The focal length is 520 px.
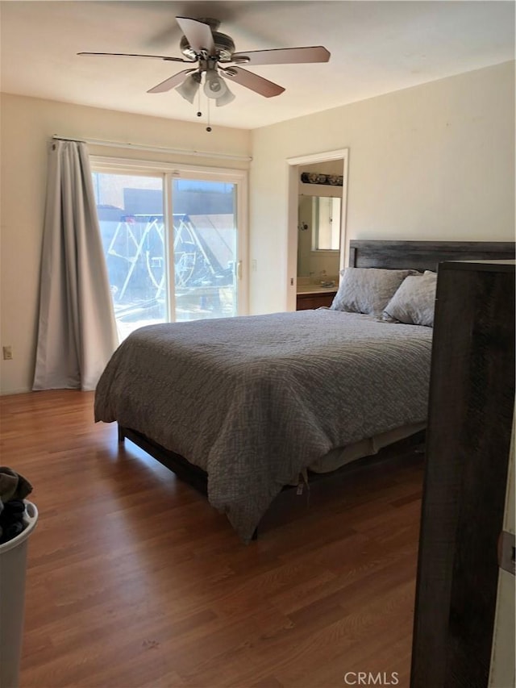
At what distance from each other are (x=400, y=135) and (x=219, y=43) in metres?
1.85

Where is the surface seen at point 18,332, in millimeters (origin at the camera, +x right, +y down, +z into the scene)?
(-2052, -97, 4477)

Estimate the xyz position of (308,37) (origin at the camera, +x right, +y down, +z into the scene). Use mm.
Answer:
(280, -1703, 2908)

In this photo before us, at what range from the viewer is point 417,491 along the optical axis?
9.23ft

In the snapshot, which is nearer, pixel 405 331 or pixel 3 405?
pixel 405 331

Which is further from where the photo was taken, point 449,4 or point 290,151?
point 290,151

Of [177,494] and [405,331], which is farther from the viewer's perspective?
[405,331]

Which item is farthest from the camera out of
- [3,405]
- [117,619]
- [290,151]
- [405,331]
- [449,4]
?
[290,151]

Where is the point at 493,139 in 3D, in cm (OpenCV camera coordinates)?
(155, -135, 344)

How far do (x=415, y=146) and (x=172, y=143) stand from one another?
2.36m

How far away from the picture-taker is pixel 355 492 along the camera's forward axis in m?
2.79

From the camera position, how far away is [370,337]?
3.00m

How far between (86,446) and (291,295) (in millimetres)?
2685

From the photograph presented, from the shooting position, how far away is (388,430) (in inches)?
105

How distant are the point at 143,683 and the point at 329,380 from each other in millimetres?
1416

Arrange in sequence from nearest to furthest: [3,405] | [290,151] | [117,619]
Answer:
1. [117,619]
2. [3,405]
3. [290,151]

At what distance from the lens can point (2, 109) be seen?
13.6ft

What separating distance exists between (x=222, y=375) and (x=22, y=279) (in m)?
2.80

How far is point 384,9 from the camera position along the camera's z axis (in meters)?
2.51

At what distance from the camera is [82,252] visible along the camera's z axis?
178 inches

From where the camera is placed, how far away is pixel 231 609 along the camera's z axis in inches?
74.5

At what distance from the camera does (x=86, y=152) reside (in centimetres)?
449

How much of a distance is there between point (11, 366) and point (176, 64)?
278cm
